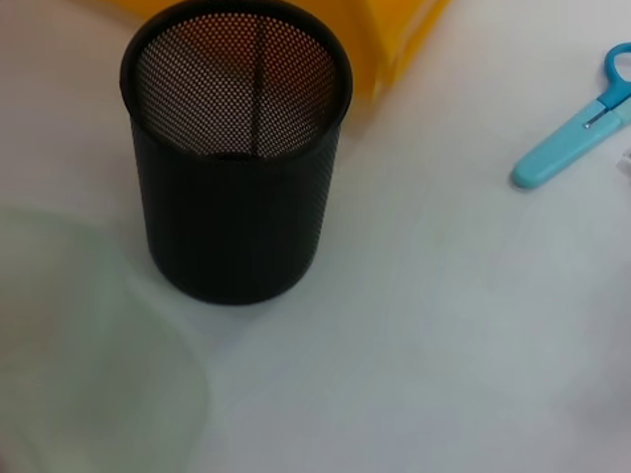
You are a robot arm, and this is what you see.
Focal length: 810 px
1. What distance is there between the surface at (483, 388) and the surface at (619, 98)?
Roughly 18.3 centimetres in a straight line.
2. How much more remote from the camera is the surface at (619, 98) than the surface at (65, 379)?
Around 11.0 centimetres, I think.
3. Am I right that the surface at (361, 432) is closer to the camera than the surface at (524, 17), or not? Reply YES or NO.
YES
